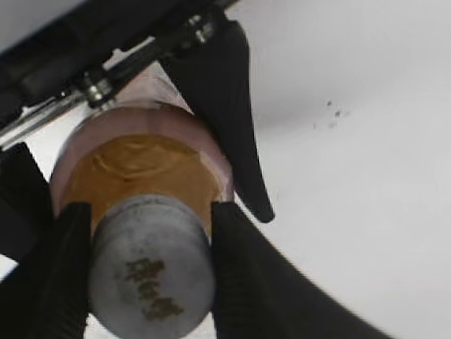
gap fingertips the cap at pixel (148, 285) (m): 0.024
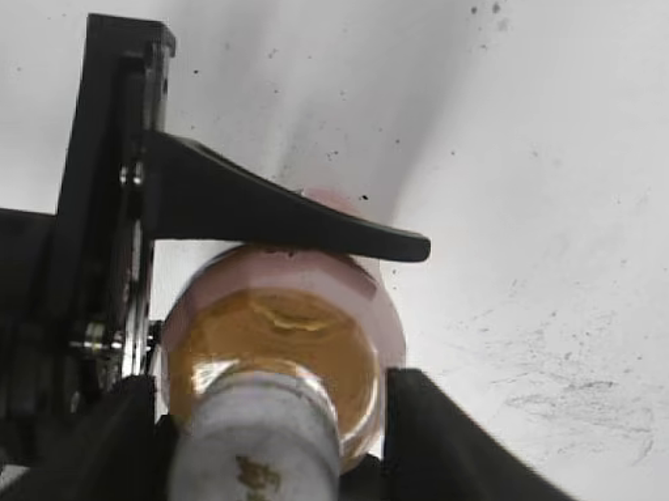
gap fingertips the cap at pixel (252, 488) (m): 0.028
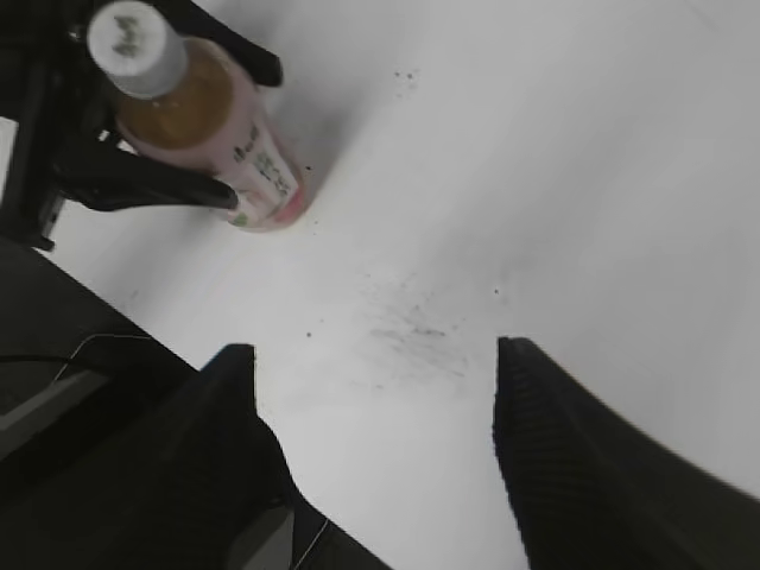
gap fingertips the bottle at pixel (203, 119) (m): 0.163
